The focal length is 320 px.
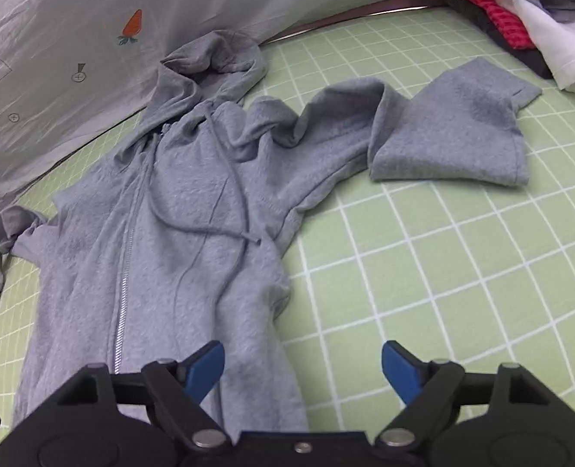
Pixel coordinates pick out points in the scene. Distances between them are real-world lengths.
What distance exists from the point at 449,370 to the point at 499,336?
0.390 ft

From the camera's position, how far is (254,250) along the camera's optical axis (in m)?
0.24

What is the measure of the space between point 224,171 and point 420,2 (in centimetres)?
48.6

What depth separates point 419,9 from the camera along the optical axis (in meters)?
0.44

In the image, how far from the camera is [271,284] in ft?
0.71

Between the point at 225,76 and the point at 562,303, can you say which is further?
the point at 225,76

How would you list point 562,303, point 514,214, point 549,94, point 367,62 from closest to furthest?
point 562,303 → point 514,214 → point 549,94 → point 367,62

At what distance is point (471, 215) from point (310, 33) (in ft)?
1.45

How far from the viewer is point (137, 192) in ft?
1.12

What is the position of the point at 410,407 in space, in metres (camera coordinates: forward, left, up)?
(0.061, -0.028, -0.039)

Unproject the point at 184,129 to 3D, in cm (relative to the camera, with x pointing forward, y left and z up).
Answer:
(36.1, 12.6, 12.8)

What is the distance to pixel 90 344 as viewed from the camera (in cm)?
24.7

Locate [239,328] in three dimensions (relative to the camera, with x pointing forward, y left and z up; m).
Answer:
(0.191, 0.030, -0.058)

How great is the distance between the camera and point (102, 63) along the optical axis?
0.45 m

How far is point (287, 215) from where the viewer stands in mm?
248

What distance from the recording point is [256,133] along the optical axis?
0.29 meters

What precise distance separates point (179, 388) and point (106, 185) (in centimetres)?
37.4

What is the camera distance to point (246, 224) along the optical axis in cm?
25.6

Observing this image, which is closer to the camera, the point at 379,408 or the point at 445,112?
the point at 379,408

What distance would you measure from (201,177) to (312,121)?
4.73 inches

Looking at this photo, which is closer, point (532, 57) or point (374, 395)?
point (374, 395)

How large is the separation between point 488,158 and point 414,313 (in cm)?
14.6

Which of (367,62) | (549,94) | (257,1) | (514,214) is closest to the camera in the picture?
(514,214)
